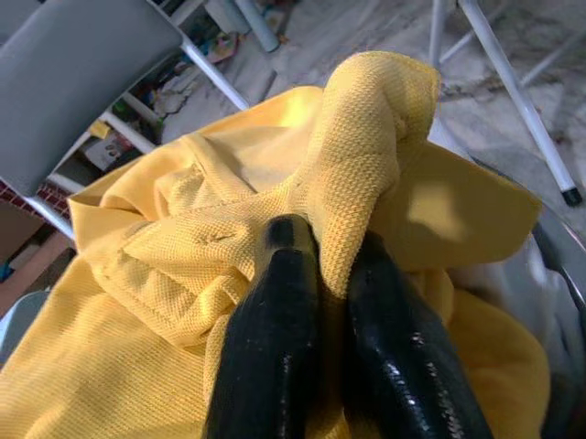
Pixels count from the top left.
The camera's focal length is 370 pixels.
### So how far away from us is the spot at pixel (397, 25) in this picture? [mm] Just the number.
1263

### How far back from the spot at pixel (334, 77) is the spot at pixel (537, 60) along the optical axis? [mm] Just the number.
826

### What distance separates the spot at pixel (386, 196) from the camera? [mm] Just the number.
77

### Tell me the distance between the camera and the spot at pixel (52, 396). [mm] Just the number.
106

